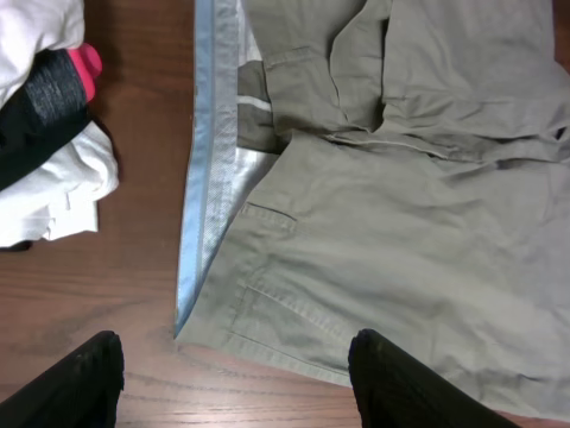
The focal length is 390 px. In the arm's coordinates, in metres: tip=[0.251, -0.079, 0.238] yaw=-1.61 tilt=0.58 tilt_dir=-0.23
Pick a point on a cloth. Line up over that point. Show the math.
Cloth: at (418, 232)
Spot straight below the gripper: (201, 284)
Error right in the picture ≈ 0.206 m
Error up in the picture ≈ 0.048 m
Picture right, in the arm's axes = (cos(yaw), sin(yaw)) = (cos(-1.61), sin(-1.61)) = (-0.039, -0.999)
Picture up, in the arm's axes = (-sin(yaw), cos(yaw)) = (0.999, -0.039)
Move = error right × picture right + error up × picture up = 0.206 × (-0.039, -0.999) + 0.048 × (0.999, -0.039) = (0.040, -0.208) m
Goal = tip + move = (0.251, -0.079) + (0.040, -0.208) = (0.291, -0.287) m
Length of the move = √(0.040² + (-0.208)²) = 0.212 m
Lined up before the move (within 0.02 m)? 0.212 ≥ 0.02, so no
